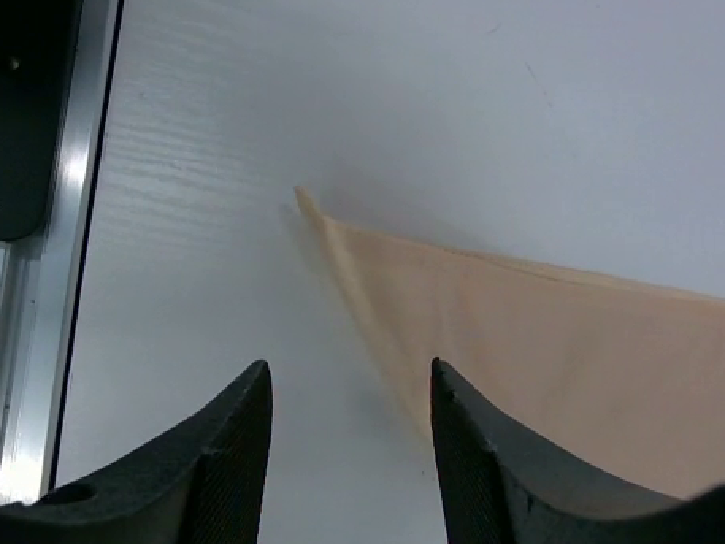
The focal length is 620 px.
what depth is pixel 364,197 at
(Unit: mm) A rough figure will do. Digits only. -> 222
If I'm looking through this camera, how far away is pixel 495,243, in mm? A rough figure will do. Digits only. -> 241
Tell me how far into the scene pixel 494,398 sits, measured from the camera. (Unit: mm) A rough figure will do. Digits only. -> 236
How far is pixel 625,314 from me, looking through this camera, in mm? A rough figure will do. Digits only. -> 262
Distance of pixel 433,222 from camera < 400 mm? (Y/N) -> Y
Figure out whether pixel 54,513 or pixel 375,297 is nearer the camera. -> pixel 54,513
